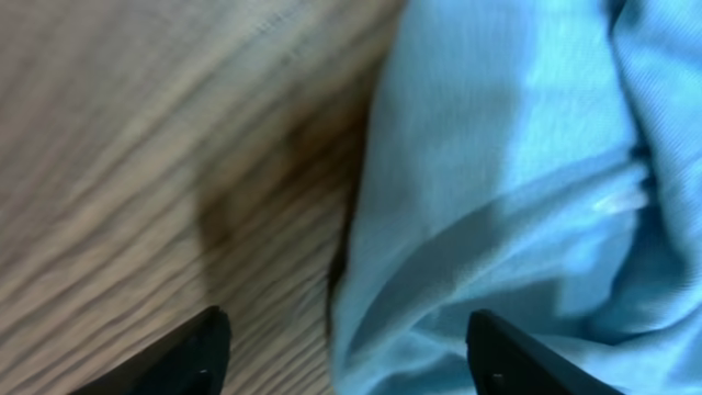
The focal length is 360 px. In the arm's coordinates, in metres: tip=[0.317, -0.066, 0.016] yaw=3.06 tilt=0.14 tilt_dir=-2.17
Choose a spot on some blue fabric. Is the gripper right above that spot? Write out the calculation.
Blue fabric: pixel (530, 213)
Where the gripper would land: (343, 283)
Offset right in the image ≈ 0.057 m
Offset up in the image ≈ 0.024 m
Image right, in the arm's axes = (cos(yaw), sin(yaw)) = (cos(3.06), sin(3.06)) = (-0.997, 0.082)
Image up, in the arm's axes = (-sin(yaw), cos(yaw)) = (-0.082, -0.997)
Move = offset right · image right + offset up · image up = 0.057 · (-0.997, 0.082) + 0.024 · (-0.082, -0.997) = (-0.059, -0.019) m
Target = tip + move = (0.317, -0.066) + (-0.059, -0.019) = (0.258, -0.085) m
Distance to move = √((-0.059)² + (-0.019)²) = 0.062 m
Lined up (within 0.02 m)? 0.062 ≥ 0.02, so no
